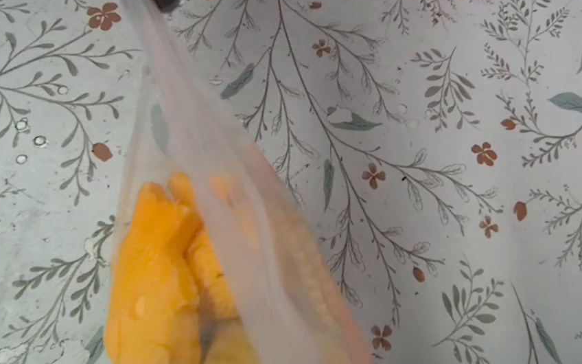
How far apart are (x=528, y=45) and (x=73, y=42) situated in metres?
0.312

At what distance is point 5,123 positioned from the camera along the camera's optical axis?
0.819ft

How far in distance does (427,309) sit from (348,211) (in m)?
0.065

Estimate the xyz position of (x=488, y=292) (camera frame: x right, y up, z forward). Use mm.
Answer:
(114, -58, 261)

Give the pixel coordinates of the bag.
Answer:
(213, 138)

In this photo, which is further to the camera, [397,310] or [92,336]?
[397,310]

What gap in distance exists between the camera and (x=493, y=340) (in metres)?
0.253

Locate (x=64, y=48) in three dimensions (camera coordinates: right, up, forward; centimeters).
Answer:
(-12.8, 7.2, 26.9)

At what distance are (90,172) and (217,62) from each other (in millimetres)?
93

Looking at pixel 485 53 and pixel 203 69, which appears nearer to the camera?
pixel 203 69

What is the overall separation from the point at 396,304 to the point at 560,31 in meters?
0.249

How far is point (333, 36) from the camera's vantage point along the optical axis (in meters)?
0.303

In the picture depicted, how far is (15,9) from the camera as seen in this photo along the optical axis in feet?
0.890

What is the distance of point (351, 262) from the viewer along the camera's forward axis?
0.254 metres

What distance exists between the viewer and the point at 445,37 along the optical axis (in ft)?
1.045

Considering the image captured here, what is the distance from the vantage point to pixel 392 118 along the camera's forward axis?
290 millimetres

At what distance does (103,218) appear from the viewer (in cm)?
24.2

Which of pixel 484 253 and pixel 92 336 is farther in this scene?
pixel 484 253
